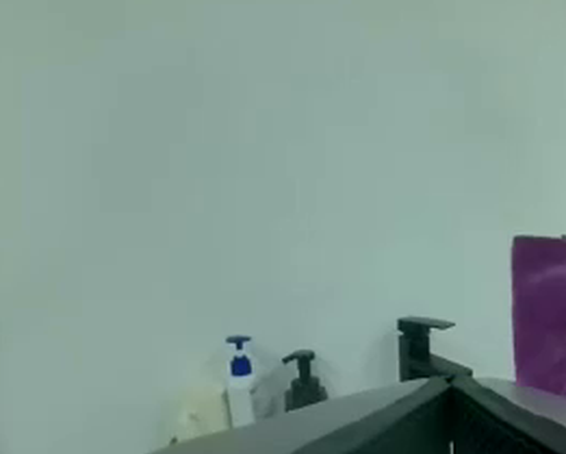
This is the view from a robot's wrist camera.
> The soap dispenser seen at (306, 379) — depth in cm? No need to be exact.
~52 cm
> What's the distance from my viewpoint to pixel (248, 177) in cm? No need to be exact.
~58 cm
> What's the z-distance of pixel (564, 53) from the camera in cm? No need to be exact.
~59 cm
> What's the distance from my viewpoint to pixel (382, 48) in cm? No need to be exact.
~59 cm
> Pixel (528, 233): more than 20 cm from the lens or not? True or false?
True
